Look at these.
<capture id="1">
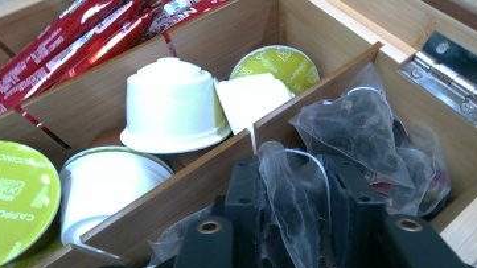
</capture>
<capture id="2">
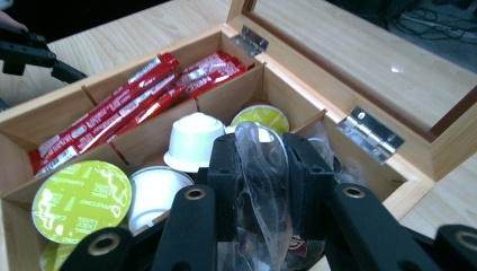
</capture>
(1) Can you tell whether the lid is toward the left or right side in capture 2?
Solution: right
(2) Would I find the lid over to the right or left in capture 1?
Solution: left
